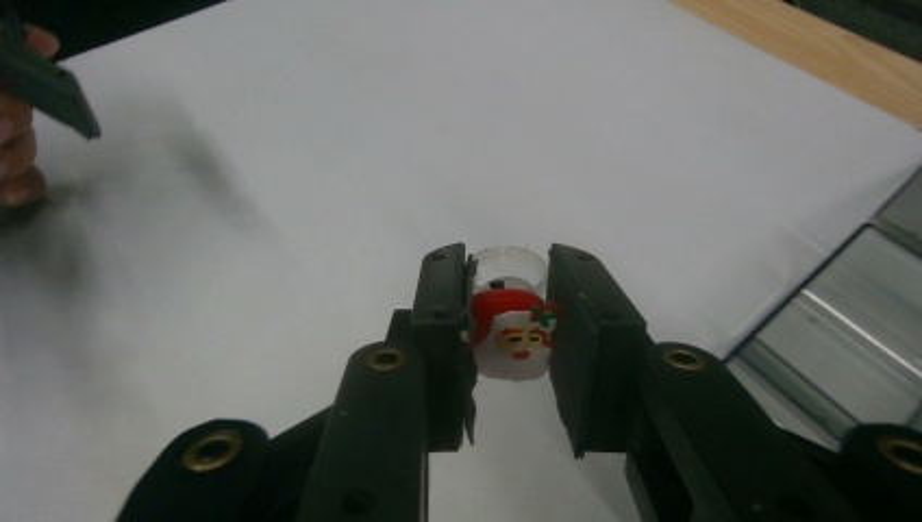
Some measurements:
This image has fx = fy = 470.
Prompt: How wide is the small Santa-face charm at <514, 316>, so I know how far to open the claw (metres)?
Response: 0.013

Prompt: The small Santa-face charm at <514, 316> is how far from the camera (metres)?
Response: 0.083

